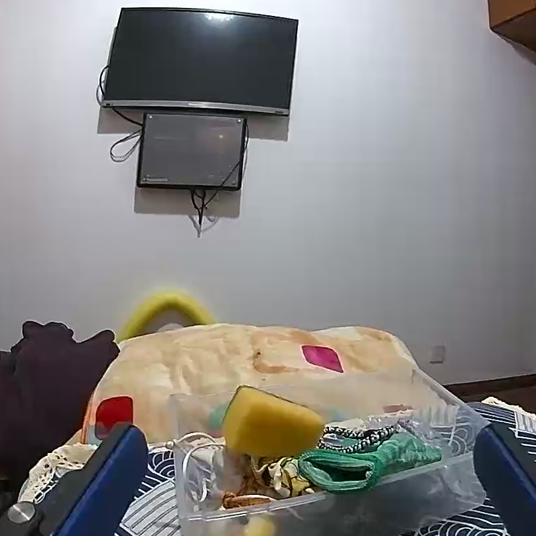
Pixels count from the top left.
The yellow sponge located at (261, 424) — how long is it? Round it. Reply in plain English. Somewhere around 7 centimetres.
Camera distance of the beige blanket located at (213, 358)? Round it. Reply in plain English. Around 81 centimetres.
